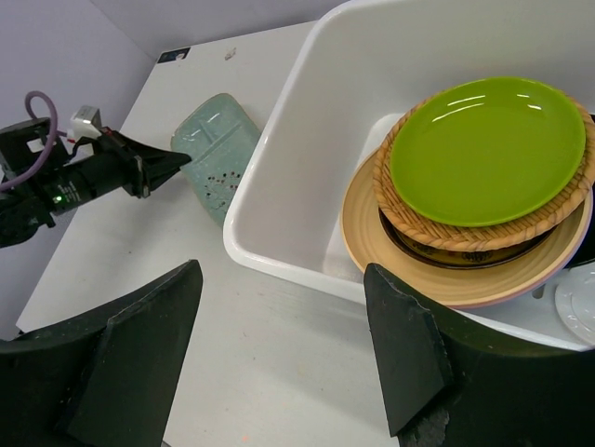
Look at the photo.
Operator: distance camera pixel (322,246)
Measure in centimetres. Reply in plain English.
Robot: The picture puts pixel (322,246) at a depth of 42.7 centimetres.
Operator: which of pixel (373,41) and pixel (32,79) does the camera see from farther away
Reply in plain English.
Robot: Between pixel (373,41) and pixel (32,79), the object deeper in the scene is pixel (32,79).
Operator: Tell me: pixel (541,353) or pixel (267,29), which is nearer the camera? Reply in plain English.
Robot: Between pixel (541,353) and pixel (267,29), the one more in the foreground is pixel (541,353).
